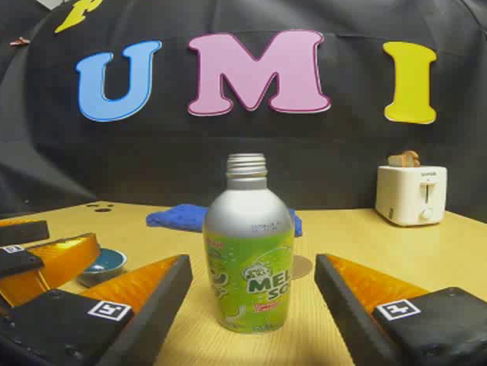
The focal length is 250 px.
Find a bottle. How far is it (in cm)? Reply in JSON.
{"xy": [250, 256], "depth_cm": 17.1}
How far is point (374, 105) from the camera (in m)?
0.629
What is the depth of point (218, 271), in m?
0.182
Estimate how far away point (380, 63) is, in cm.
60.7
